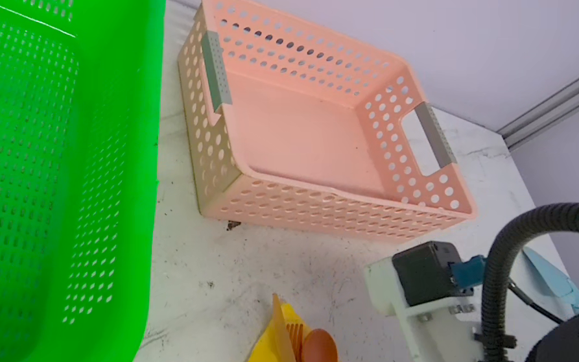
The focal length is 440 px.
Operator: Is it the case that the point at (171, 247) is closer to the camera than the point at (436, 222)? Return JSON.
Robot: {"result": true}
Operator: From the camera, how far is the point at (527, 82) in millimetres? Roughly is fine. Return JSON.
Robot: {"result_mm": 863}
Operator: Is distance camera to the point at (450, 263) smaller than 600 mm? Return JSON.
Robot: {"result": true}
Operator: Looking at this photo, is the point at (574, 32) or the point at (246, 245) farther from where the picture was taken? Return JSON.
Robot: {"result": "point at (574, 32)"}
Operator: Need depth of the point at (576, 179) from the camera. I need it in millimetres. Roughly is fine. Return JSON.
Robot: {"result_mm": 883}
